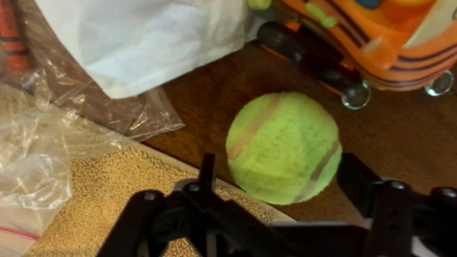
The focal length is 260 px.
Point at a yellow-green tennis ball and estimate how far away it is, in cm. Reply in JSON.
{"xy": [283, 148], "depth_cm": 13.7}
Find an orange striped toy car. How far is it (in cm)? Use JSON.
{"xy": [388, 46], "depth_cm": 10.9}
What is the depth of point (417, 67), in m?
0.117
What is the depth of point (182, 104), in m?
0.164
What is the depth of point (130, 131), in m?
0.160
